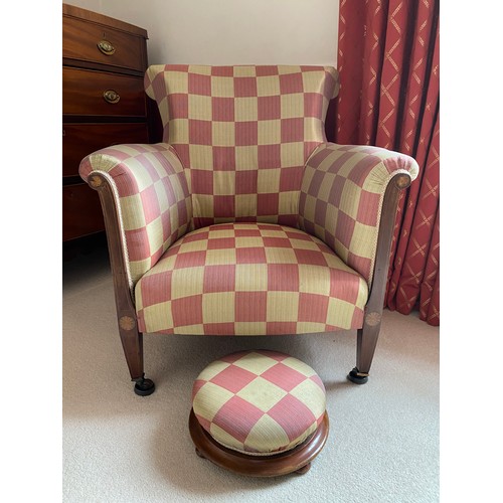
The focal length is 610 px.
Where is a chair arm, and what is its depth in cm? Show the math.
Pixel: (353, 198)
Endpoints: (342, 259), (363, 146)
Apparent span = √((363 - 342)² + (259 - 146)²) = 115 px
Physical span ≈ 27.6 cm
Distance = focal length × physical span / apparent span = 610 × 27.6 / 115 = 146.4 cm
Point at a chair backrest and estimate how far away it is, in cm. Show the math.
Pixel: (243, 135)
Endpoints: (145, 74), (302, 171)
Apparent span = √((302 - 145)² + (171 - 74)²) = 185 px
Physical span ≈ 53.2 cm
Distance = focal length × physical span / apparent span = 610 × 53.2 / 185 = 175.4 cm
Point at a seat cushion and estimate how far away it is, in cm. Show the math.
Pixel: (249, 284)
Endpoints: (135, 288), (366, 284)
Apparent span = √((366 - 135)² + (288 - 284)²) = 231 px
Physical span ≈ 54.0 cm
Distance = focal length × physical span / apparent span = 610 × 54.0 / 231 = 142.6 cm
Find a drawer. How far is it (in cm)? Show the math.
Pixel: (96, 140)
Endpoints: (62, 151), (146, 125)
Apparent span = √((146 - 62)² + (151 - 125)²) = 88 px
Physical span ≈ 28.7 cm
Distance = focal length × physical span / apparent span = 610 × 28.7 / 88 = 198.9 cm
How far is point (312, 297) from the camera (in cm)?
140.6
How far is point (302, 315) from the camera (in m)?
1.419
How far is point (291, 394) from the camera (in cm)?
132.2
